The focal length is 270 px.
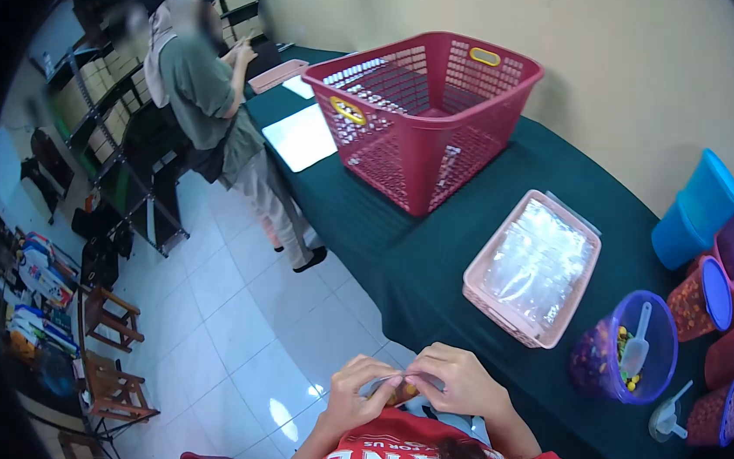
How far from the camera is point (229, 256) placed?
5.219 feet

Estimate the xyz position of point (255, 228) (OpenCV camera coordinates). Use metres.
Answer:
(-0.754, -0.007, 1.687)

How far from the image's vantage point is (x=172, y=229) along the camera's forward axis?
5.477ft

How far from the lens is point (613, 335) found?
0.845 ft

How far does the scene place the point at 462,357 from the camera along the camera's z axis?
0.782ft

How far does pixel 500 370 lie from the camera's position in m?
0.42

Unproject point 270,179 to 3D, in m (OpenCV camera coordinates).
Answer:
(-0.379, -0.195, 0.988)

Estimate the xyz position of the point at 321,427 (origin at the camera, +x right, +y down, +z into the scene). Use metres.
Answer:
(-0.061, 0.236, 0.254)

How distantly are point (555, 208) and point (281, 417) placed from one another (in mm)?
1470

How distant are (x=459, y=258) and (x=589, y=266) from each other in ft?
1.02

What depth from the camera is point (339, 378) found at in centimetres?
25.8

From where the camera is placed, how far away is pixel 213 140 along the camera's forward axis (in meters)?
0.70

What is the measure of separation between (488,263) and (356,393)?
39.5cm

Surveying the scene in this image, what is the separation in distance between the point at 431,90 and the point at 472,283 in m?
0.69

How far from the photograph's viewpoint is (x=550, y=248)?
47.4 cm

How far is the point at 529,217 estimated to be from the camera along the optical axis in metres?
0.52
